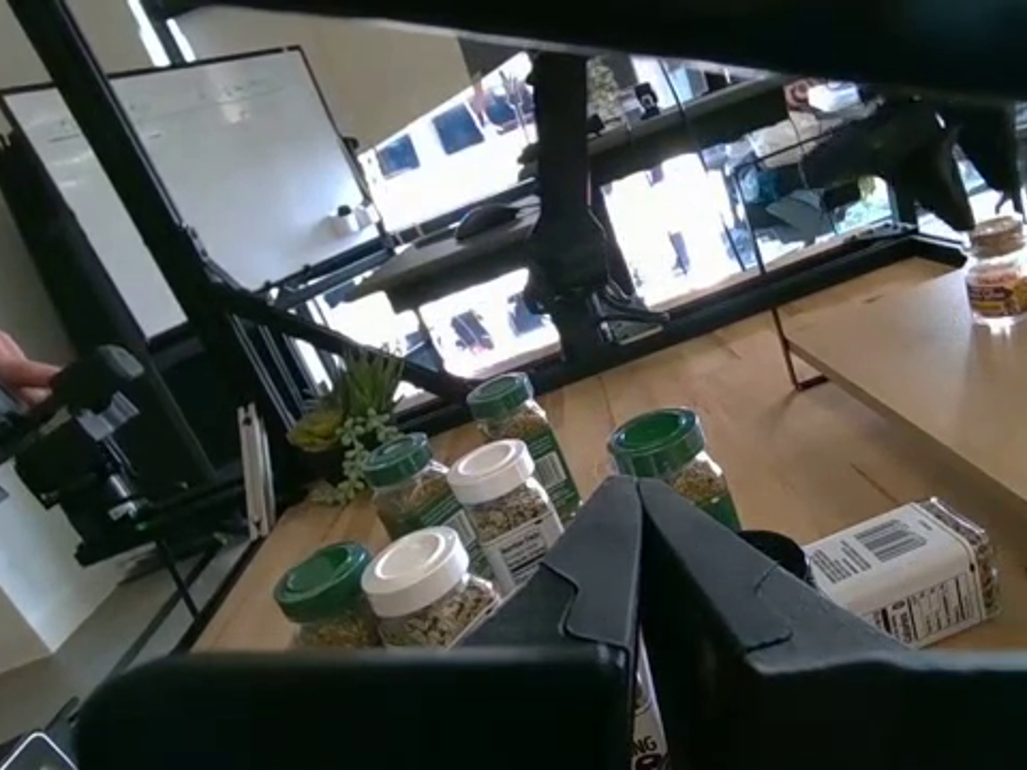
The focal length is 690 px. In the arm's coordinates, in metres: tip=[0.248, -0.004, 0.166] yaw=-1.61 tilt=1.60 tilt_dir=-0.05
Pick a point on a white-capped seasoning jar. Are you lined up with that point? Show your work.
White-capped seasoning jar: at (499, 490)
Going straight down, the gripper lands: below the image
Gap right in the image: about -0.078 m
Gap up in the image: about 0.212 m
Image right, in the arm's axes = (cos(yaw), sin(yaw)) = (cos(-1.61), sin(-1.61)) = (-0.039, -0.999)
Image up, in the arm's axes = (-sin(yaw), cos(yaw)) = (0.999, -0.039)
Move = gap right * image right + gap up * image up = -0.078 * (-0.039, -0.999) + 0.212 * (0.999, -0.039) = (0.215, 0.070) m
Target = tip + move = (0.248, -0.004) + (0.215, 0.070) = (0.463, 0.066) m
Distance to move = sqrt(0.215^2 + 0.070^2) = 0.226 m
Lined up (within 0.02 m)? 0.226 >= 0.02, so no
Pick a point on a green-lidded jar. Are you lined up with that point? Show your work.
Green-lidded jar: at (655, 445)
Going straight down, the gripper lands: below the image
Gap right in the image: about 0.003 m
Gap up in the image: about 0.184 m
Image right, in the arm's axes = (cos(yaw), sin(yaw)) = (cos(-1.61), sin(-1.61)) = (-0.039, -0.999)
Image up, in the arm's axes = (-sin(yaw), cos(yaw)) = (0.999, -0.039)
Move = gap right * image right + gap up * image up = 0.003 * (-0.039, -0.999) + 0.184 * (0.999, -0.039) = (0.184, -0.010) m
Target = tip + move = (0.248, -0.004) + (0.184, -0.010) = (0.432, -0.014) m
Distance to move = sqrt(0.184^2 + (-0.010)^2) = 0.184 m
Lined up (within 0.02 m)? 0.184 >= 0.02, so no
